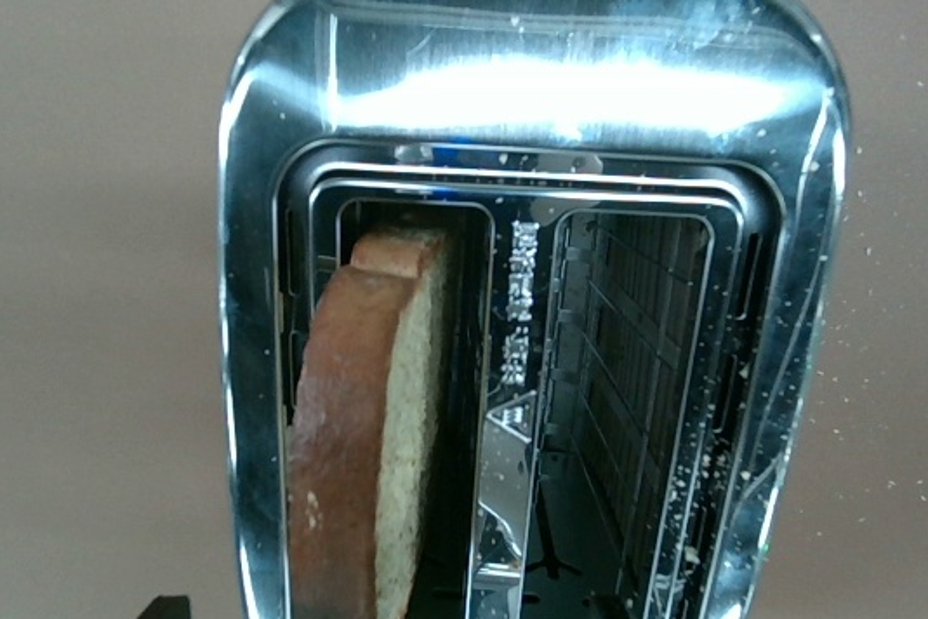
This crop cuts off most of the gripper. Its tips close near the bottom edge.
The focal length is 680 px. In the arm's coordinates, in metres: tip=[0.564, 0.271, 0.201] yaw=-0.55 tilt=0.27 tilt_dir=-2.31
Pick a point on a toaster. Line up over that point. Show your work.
Toaster: at (621, 122)
Going straight down, the gripper lands at: (392, 610)
Offset right in the picture ≈ 0.051 m
Offset up in the picture ≈ 0.111 m
Picture right, in the arm's axes = (cos(yaw), sin(yaw)) = (cos(-0.55), sin(-0.55)) = (0.853, -0.523)
Picture up, in the arm's axes = (-sin(yaw), cos(yaw)) = (0.523, 0.853)
Move = offset right × picture right + offset up × picture up = 0.051 × (0.853, -0.523) + 0.111 × (0.523, 0.853) = (0.102, 0.068) m
Goal = tip + move = (0.564, 0.271) + (0.102, 0.068) = (0.666, 0.339) m
Length of the move = √(0.102² + 0.068²) = 0.123 m
Lined up before moving (within 0.02 m)? 0.123 ≥ 0.02, so no
